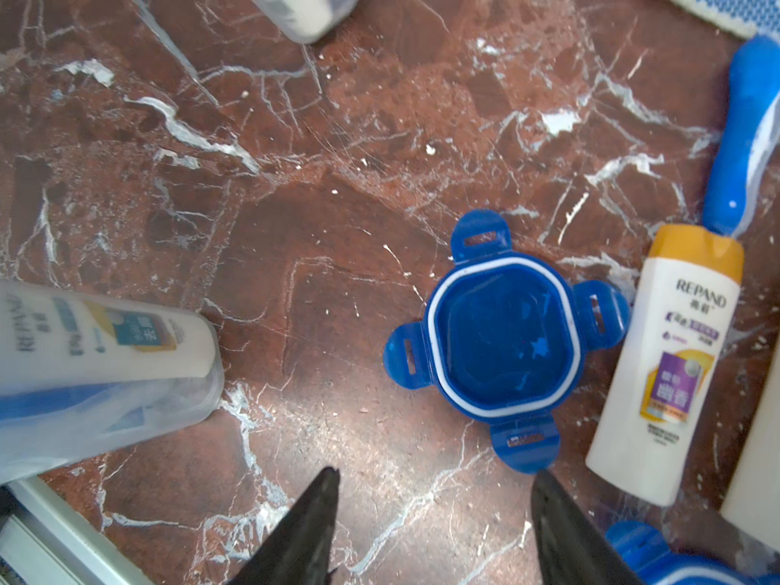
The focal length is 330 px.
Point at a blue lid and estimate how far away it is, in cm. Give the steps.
Position in the image: (506, 329)
Endpoints: (463, 413), (550, 266)
Span in the image = sqrt((550 - 463)**2 + (413 - 266)**2) = 171 px
Real span ~ 8.6 cm
Distance from the camera = focal length * real span / span in the image = 330 * 8.6 / 171 = 16.6 cm
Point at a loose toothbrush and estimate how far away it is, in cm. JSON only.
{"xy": [750, 141], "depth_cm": 16.6}
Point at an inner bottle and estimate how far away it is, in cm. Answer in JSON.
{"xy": [101, 334], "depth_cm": 14.0}
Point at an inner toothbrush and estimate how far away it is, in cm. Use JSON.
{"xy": [65, 403], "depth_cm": 12.2}
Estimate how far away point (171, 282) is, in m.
0.215
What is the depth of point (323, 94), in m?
0.219
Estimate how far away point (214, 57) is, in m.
0.236
